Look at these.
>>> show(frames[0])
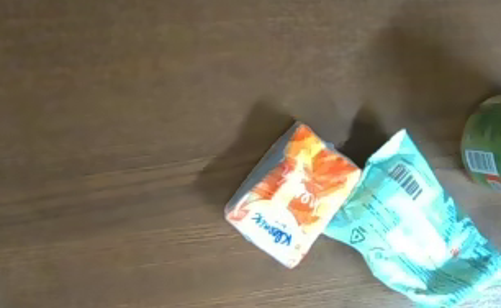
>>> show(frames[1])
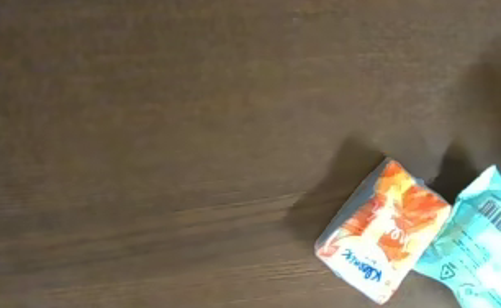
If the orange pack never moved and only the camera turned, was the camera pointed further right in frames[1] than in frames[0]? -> no
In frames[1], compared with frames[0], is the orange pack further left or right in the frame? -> right
